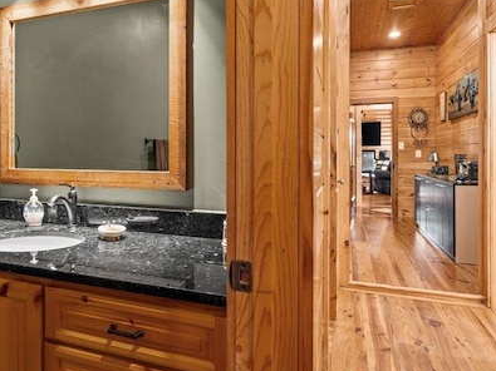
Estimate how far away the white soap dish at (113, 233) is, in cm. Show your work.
Edges: (97, 231), (126, 231)
Real size ≈ 12.1 cm
Size in pixels = 126 - 97 = 29 px
Focal length ≈ 410 px
Depth = focal length * real size / size in pixels = 410 * 12.1 / 29 = 171.1 cm
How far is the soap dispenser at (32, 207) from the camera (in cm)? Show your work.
Edges: (33, 187), (33, 226)
Real size ≈ 18.9 cm
Size in pixels = 226 - 187 = 39 px
Depth = focal length * real size / size in pixels = 410 * 18.9 / 39 = 198.7 cm
